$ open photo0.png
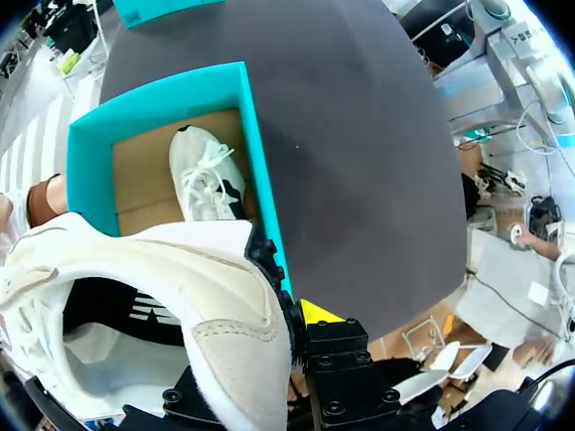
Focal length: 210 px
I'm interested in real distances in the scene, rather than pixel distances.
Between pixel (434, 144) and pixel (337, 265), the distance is 0.455 m.
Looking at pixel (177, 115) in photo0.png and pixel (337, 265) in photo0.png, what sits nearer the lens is pixel (177, 115) in photo0.png.
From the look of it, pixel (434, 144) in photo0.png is 0.477 m from the camera.
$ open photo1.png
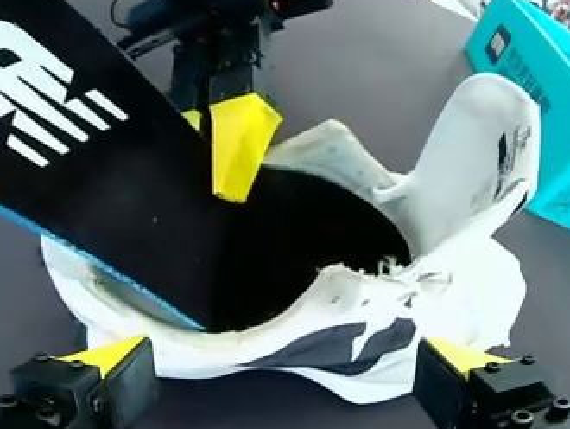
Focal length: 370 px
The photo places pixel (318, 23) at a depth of 0.451 m.
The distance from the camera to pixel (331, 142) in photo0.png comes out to 0.405 m.
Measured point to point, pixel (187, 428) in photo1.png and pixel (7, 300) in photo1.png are 0.139 m apart.
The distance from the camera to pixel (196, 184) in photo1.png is 0.129 m.
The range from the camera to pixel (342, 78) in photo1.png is 0.379 m.
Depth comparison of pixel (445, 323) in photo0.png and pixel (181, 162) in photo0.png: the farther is pixel (445, 323) in photo0.png.
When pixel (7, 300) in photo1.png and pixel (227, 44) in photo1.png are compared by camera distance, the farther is pixel (7, 300) in photo1.png.
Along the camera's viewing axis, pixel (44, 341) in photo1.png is 0.174 m out.
